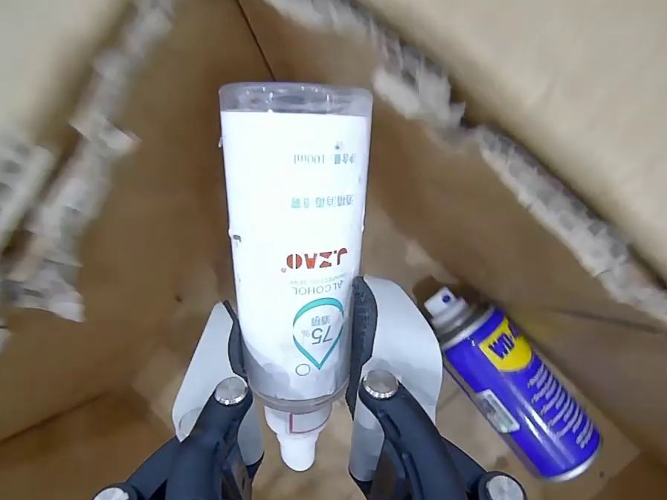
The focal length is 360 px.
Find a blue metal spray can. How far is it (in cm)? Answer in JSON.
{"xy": [513, 392], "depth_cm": 18.0}
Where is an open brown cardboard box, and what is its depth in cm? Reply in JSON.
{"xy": [551, 65], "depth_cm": 6.3}
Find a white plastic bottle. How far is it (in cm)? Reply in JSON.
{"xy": [293, 213], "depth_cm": 9.0}
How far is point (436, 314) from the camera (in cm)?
19.1
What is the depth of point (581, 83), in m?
0.063
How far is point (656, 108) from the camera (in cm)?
6.1
